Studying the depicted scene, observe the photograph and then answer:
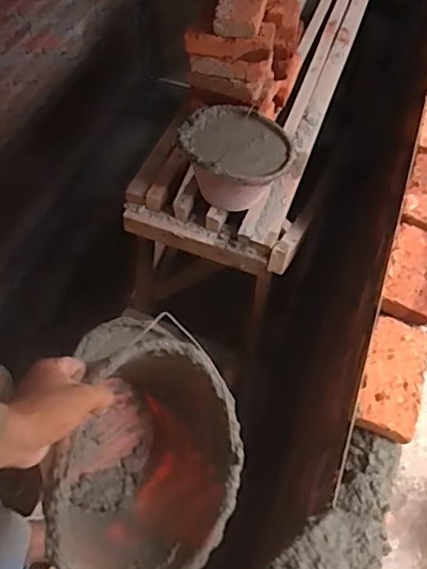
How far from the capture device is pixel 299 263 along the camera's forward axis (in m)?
2.125

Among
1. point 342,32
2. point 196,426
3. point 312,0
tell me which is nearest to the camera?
point 196,426

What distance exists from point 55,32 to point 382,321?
1843 mm

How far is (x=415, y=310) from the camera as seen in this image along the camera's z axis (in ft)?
3.241

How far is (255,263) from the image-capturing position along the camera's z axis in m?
1.247

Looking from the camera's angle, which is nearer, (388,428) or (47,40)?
(388,428)

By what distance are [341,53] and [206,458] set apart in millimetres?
1307

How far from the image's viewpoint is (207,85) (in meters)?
1.228

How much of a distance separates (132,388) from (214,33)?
0.775 metres

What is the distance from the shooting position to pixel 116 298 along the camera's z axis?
272.8 centimetres

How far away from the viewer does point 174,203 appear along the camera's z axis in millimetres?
1253

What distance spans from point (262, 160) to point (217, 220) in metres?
0.187

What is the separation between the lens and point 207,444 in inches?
27.88

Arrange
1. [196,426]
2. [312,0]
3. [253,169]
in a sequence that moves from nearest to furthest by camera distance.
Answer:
[196,426], [253,169], [312,0]

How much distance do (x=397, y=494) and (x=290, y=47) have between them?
184.9 centimetres

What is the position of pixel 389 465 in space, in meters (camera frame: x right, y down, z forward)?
(0.291, 0.287, 0.919)

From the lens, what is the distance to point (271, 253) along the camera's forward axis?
1223 millimetres

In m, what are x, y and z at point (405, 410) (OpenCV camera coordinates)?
(0.315, 0.198, 0.898)

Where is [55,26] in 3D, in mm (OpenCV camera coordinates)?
(-649, -1063, 2090)

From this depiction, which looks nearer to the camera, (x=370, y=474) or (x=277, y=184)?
(x=370, y=474)

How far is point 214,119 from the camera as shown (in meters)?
1.184

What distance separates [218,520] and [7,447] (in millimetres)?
279
